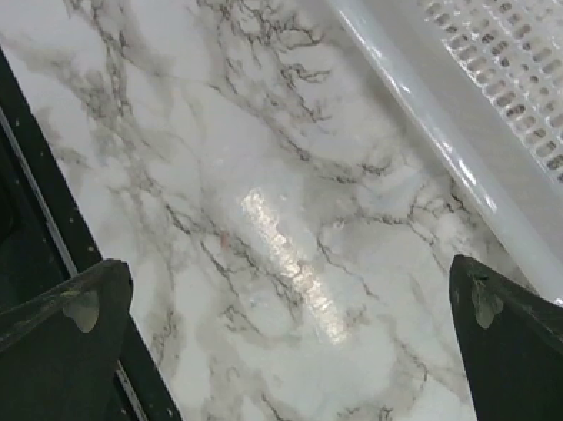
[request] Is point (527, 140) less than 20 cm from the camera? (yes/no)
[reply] no
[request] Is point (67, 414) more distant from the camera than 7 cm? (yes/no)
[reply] yes
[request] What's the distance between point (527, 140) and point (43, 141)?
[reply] approximately 37.3 cm
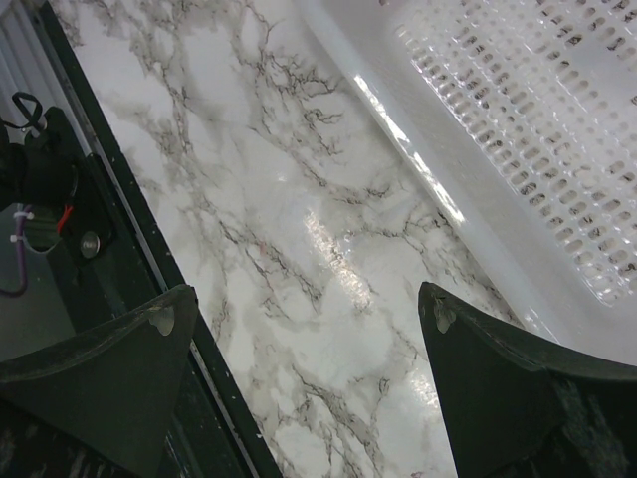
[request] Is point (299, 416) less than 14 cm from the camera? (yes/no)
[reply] no
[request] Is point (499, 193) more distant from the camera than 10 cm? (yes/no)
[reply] yes
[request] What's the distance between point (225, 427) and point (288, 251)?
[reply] approximately 17.6 cm
